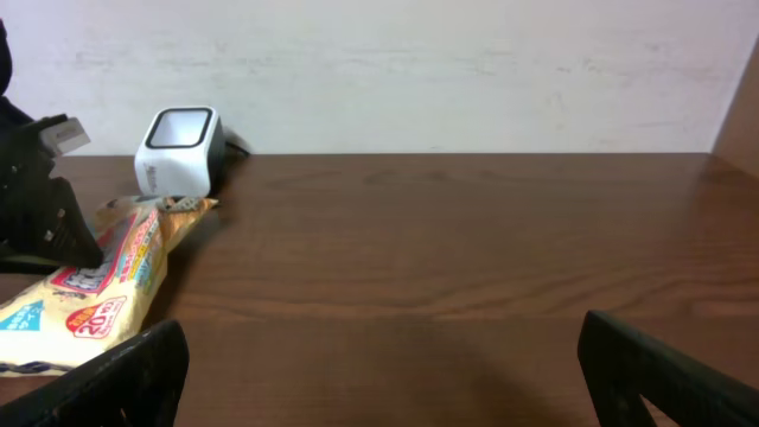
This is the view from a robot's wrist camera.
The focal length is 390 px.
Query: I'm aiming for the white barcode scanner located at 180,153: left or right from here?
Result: Left
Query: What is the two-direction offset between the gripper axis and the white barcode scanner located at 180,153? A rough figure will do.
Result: Left 24 centimetres, down 6 centimetres
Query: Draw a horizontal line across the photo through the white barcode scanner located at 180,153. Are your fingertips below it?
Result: Yes
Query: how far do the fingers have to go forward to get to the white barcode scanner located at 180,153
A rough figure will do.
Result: Roughly 37 centimetres
